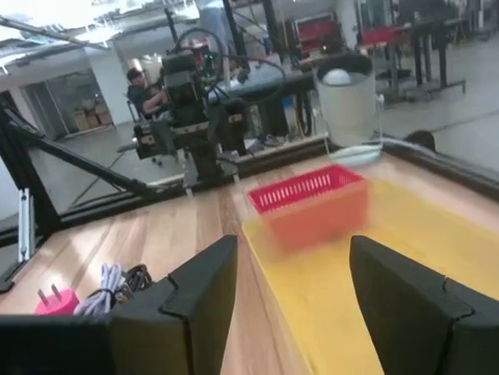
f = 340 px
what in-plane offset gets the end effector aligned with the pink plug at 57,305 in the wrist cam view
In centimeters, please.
Correction is 20.8 centimeters to the left and 16.0 centimeters down.

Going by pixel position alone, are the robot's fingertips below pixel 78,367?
No.

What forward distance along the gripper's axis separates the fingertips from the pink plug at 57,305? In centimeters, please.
Something like 16.5 centimeters.

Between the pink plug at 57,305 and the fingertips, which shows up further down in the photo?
In the photo, the pink plug at 57,305 appears further down.

